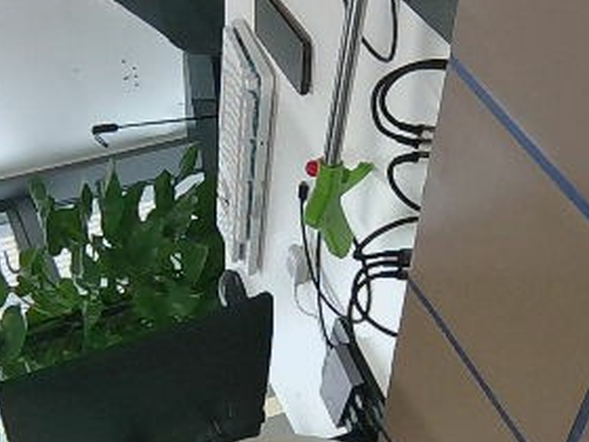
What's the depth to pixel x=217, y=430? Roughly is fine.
Approximately 123 centimeters
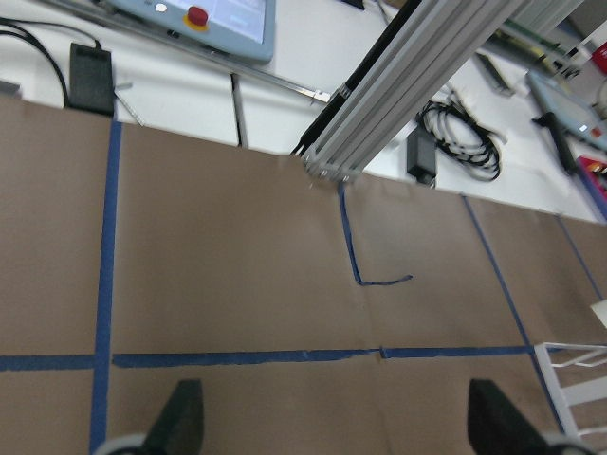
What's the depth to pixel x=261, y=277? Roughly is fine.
Approximately 41 centimeters
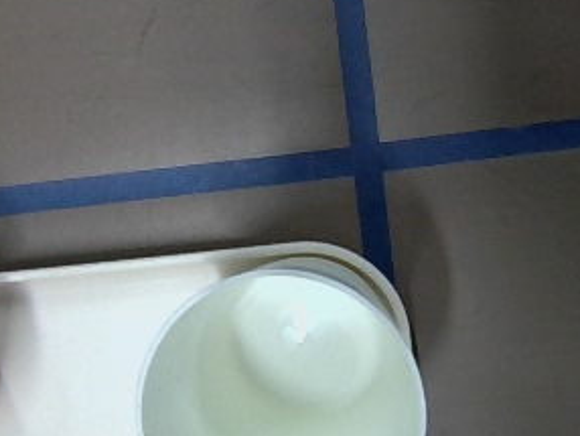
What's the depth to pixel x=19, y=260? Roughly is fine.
Approximately 34 centimeters
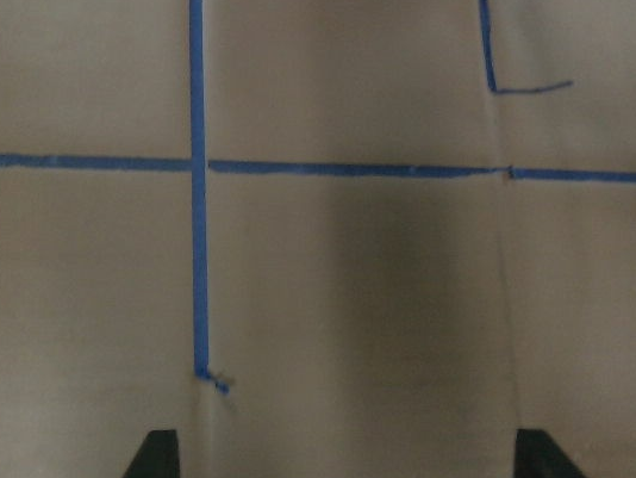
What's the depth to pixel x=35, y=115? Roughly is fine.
Approximately 38 centimeters
